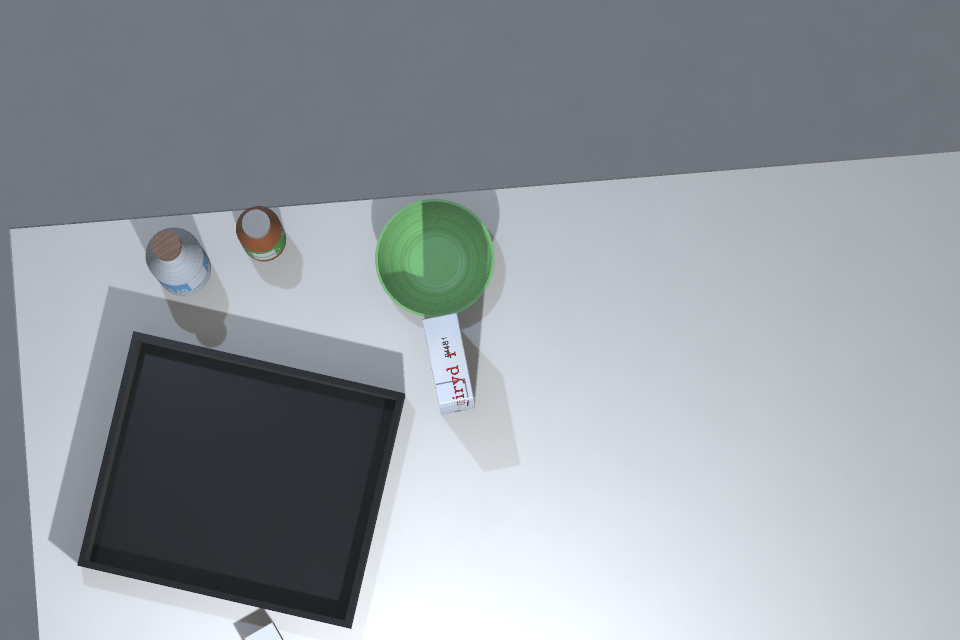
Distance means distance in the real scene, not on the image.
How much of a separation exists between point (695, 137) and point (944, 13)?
0.377 metres

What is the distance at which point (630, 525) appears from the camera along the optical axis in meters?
4.096

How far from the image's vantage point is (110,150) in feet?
16.551

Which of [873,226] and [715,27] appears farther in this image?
[715,27]

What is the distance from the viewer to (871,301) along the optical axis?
4118 mm

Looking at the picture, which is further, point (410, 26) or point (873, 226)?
point (410, 26)

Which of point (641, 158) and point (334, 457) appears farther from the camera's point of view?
point (641, 158)

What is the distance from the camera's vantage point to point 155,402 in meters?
4.107

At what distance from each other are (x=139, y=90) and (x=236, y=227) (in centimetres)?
106.9

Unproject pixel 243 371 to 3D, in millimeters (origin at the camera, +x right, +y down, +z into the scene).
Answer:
(-260, 57, 4110)

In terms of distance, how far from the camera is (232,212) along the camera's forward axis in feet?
13.548

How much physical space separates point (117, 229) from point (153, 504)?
0.306m

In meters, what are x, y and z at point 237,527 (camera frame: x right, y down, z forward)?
(-0.265, 0.227, 4.093)

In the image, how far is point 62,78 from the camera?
5054 mm

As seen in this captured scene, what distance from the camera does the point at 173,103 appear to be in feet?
16.570

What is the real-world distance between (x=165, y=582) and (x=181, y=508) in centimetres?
9.3

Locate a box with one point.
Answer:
(448, 363)

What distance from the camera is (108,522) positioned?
4094 mm
